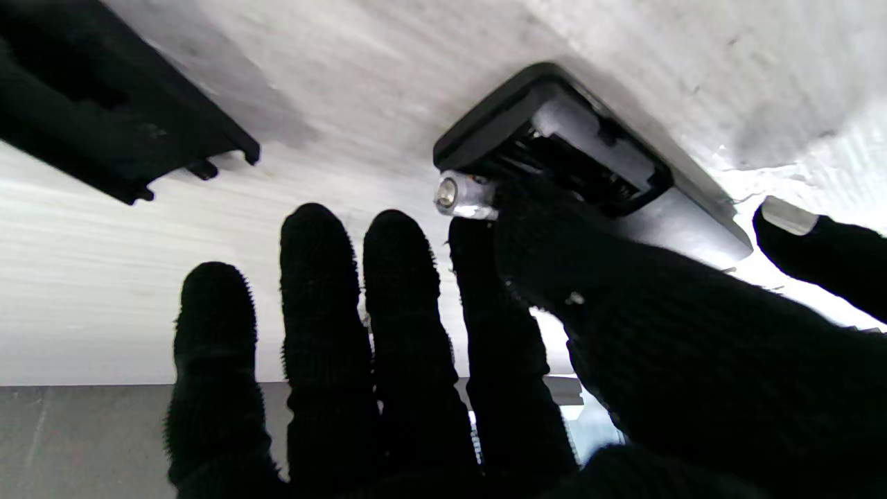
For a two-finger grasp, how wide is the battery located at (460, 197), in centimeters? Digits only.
1.4

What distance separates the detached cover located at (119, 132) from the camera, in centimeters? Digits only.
7.6

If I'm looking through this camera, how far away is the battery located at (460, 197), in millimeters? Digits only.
89

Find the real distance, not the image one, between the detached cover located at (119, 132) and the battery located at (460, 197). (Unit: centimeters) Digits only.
7.2

